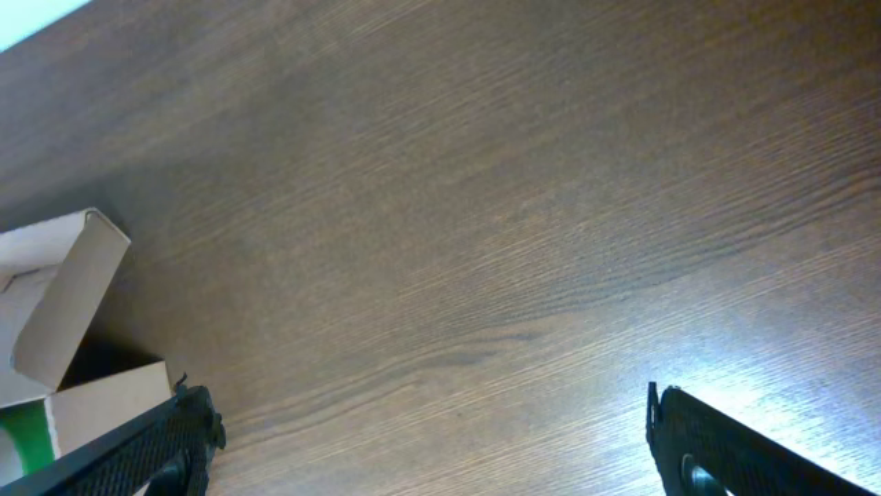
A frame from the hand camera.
**How much farther forward along the gripper's axis is the cardboard at x=44, y=302 than the fingertips?
A. 0.341 m
B. 0.176 m**
B. 0.176 m

**Should the jaws be shifted right to match up with the cardboard at x=44, y=302?
A. No
B. Yes**
A. No

